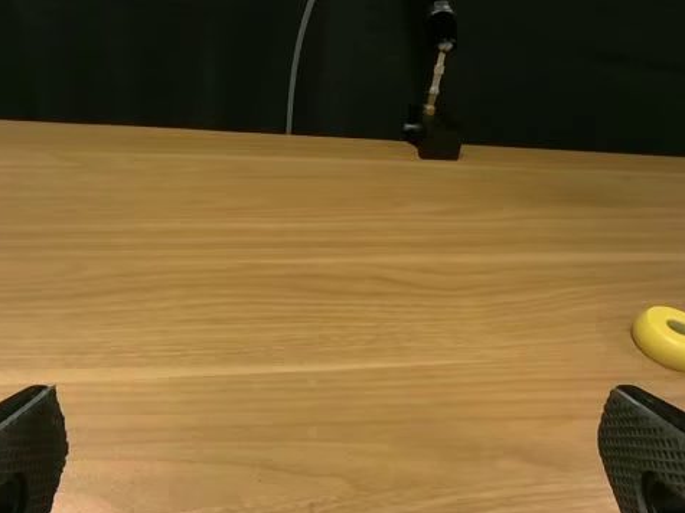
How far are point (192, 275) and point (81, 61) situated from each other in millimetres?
354

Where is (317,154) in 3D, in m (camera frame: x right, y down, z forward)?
(-0.025, -0.105, 0.579)

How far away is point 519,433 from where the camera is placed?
31.0 centimetres

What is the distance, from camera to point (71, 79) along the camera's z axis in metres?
0.595

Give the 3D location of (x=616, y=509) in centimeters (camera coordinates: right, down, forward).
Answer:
(13.1, 12.1, 27.9)

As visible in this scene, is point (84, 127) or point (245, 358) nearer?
point (245, 358)

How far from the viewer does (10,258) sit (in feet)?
1.190

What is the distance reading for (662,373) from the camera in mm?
370

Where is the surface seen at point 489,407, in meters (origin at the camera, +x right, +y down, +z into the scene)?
(0.082, 0.084, 0.322)

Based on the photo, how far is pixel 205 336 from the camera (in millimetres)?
333

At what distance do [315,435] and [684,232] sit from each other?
1.488ft

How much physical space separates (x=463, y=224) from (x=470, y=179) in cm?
10.1

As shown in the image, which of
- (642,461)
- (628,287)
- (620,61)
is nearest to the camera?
(642,461)

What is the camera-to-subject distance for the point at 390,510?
259 millimetres

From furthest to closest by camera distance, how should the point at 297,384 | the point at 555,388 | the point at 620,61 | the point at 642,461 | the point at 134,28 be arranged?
the point at 620,61 > the point at 134,28 > the point at 555,388 > the point at 297,384 > the point at 642,461

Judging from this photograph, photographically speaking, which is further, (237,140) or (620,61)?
(620,61)

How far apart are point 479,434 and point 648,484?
0.243 m

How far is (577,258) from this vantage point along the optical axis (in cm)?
47.9

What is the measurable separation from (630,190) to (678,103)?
9.83 inches

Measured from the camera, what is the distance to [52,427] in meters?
0.077

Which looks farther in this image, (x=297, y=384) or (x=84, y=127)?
(x=84, y=127)

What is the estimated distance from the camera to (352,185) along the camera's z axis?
53.2 cm

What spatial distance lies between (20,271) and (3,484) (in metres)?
0.333
